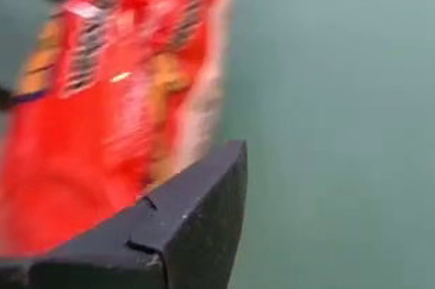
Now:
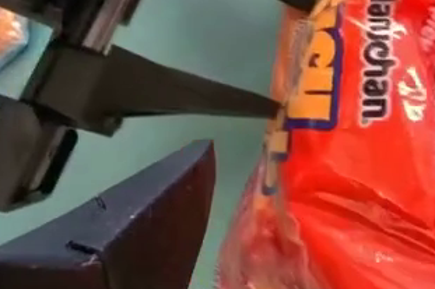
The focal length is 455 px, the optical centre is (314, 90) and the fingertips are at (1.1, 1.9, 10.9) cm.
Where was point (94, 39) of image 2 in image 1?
out of view
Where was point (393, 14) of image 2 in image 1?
[112, 8]
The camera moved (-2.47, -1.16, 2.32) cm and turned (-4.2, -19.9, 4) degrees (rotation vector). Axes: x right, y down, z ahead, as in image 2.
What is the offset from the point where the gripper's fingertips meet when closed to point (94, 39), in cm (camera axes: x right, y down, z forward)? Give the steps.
Same point in image 1: out of view, so can't triangulate
Estimated depth ~ 16.0 cm
Right of the camera = (x - centre x) * depth / focal length = (94 - 314) * 16.0 / 455 = -7.7 cm
Down from the camera = (y - centre y) * depth / focal length = (39 - 90) * 16.0 / 455 = -1.8 cm
Offset = (right, down, depth) - fingertips = (-7.7, -1.8, 16.0) - (1.1, 1.9, 10.9) = (-8.8, -3.7, 5.1) cm
Between the fingers? no
